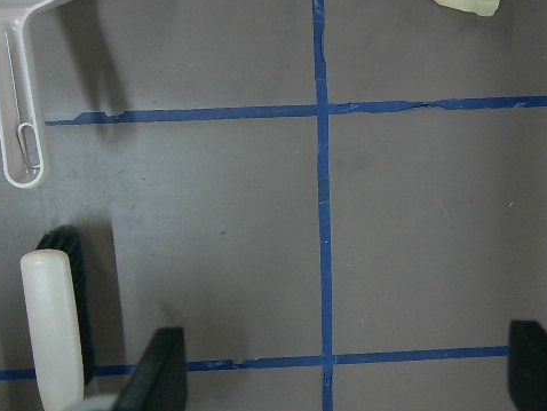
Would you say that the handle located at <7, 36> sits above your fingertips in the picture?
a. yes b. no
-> a
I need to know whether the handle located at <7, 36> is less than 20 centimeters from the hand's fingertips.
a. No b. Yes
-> a
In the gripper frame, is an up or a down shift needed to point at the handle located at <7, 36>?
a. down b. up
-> b
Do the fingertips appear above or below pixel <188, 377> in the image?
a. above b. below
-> a
